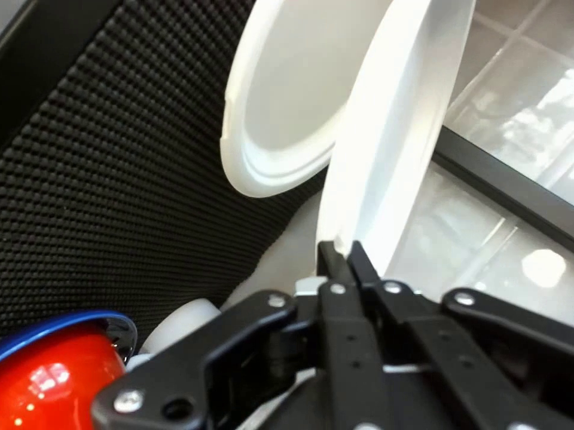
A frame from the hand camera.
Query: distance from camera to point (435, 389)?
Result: approx. 3.5 inches
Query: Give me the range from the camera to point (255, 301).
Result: approx. 4.7 inches
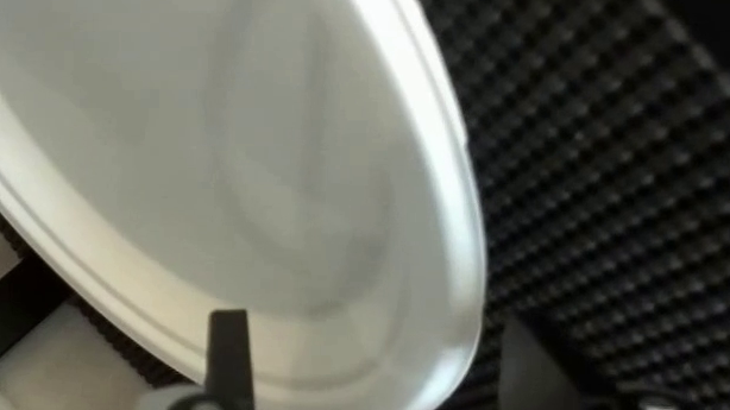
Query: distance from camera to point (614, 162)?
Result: approx. 6.1 inches
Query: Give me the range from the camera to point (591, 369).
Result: approx. 5.7 inches
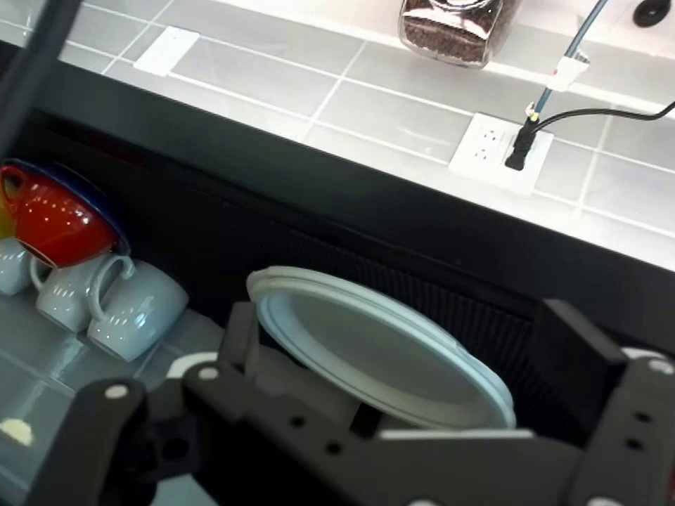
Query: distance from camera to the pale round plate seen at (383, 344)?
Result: approx. 15.7 inches
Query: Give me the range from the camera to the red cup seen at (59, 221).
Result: approx. 16.8 inches
